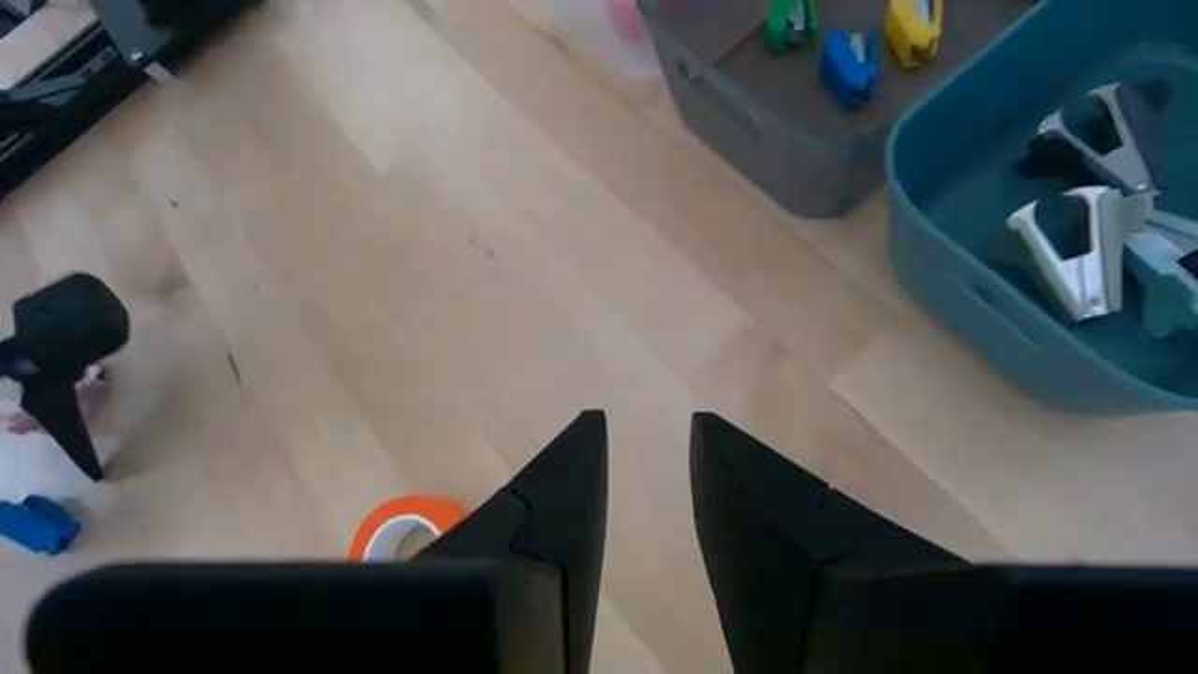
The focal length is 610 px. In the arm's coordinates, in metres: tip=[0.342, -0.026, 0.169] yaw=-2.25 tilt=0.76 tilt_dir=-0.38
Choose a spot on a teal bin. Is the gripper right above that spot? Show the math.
Teal bin: at (1095, 367)
Where the gripper would land: (727, 514)
Error right in the picture ≈ 0.122 m
Error up in the picture ≈ 0.037 m
Picture right, in the arm's axes = (cos(yaw), sin(yaw)) = (cos(-2.25), sin(-2.25)) = (-0.628, -0.778)
Picture up, in the arm's axes = (-sin(yaw), cos(yaw)) = (0.778, -0.628)
Move = error right × picture right + error up × picture up = 0.122 × (-0.628, -0.778) + 0.037 × (0.778, -0.628) = (-0.048, -0.118) m
New position = tip + move = (0.342, -0.026) + (-0.048, -0.118) = (0.294, -0.144) m
Distance to move = √((-0.048)² + (-0.118)²) = 0.127 m
Lined up (within 0.02 m)? 0.127 ≥ 0.02, so no
